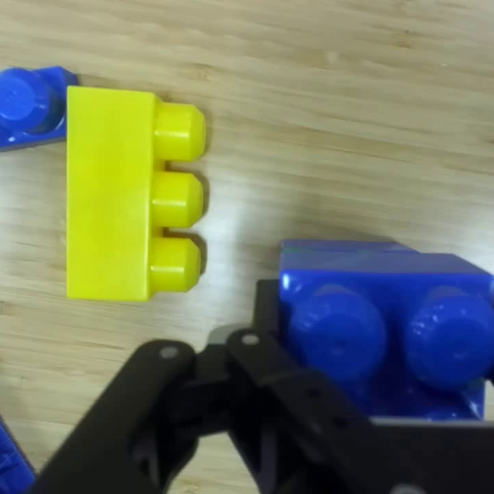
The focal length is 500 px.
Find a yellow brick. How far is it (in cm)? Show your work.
Position in the image: (133, 131)
Edge pixels: (130, 300), (136, 92)
Size in the image = sqrt((136 - 130)**2 + (300 - 92)**2) = 208 px
Actual size ~ 9.6 cm
Depth = focal length * actual size / size in the image = 500 * 9.6 / 208 = 23.1 cm
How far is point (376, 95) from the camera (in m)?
0.26
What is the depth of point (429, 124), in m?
0.26
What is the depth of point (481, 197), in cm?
26.6
